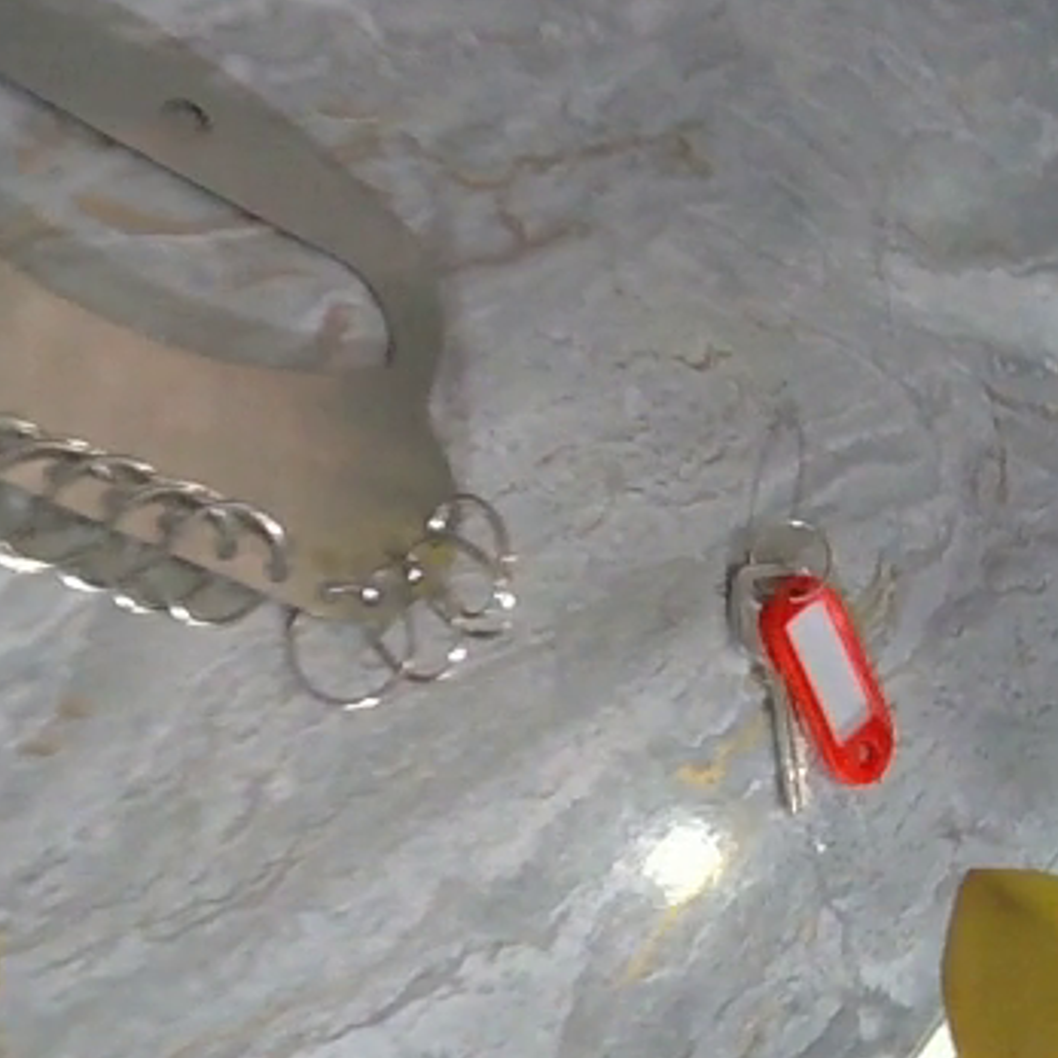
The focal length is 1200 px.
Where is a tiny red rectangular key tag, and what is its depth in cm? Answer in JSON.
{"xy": [809, 641], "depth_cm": 25.9}
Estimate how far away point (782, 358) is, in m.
0.273
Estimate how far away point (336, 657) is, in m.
0.216
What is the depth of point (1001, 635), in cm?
29.0
